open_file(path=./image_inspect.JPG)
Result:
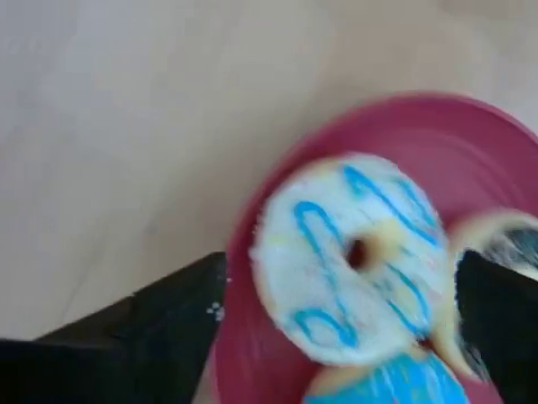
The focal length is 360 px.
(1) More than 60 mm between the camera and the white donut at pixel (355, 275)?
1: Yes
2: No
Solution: 1
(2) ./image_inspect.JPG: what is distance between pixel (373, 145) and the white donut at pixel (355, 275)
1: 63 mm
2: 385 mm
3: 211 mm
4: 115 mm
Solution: 1
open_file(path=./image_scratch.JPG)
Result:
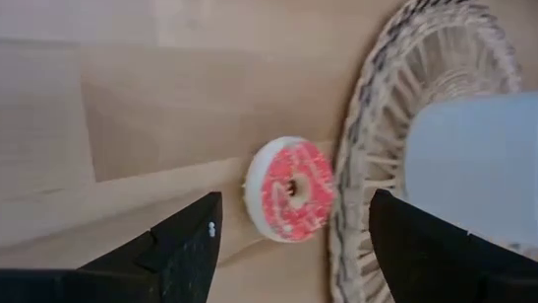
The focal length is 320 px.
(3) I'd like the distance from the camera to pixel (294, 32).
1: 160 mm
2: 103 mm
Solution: 1
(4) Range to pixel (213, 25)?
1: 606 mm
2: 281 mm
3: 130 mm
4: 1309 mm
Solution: 3
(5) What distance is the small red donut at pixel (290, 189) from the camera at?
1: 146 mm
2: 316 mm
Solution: 1
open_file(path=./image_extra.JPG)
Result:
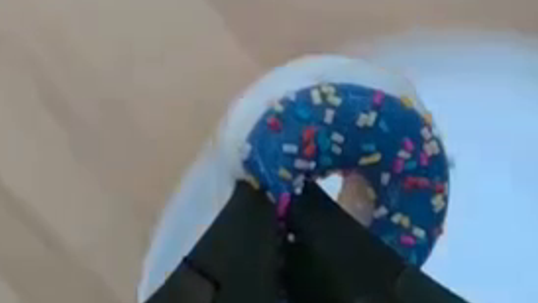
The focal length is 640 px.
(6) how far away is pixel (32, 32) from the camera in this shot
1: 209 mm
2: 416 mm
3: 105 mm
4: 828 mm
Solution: 1
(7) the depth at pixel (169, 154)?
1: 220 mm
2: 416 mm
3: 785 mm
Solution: 1
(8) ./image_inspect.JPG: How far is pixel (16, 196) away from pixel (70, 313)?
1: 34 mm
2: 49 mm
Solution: 2
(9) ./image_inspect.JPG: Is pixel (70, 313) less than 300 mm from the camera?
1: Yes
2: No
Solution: 1
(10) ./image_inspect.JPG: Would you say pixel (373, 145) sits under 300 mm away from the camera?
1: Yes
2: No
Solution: 1
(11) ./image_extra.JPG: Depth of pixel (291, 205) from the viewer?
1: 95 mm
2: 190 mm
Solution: 1
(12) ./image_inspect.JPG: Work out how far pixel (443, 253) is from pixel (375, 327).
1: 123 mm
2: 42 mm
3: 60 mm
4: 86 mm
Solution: 2
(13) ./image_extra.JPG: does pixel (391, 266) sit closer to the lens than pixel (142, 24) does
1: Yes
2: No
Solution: 1
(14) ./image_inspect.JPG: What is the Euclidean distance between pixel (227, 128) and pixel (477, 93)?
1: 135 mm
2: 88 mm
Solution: 1
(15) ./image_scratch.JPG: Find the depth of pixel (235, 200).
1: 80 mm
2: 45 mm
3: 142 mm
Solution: 3
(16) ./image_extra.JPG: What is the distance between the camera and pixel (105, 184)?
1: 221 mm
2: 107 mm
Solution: 1
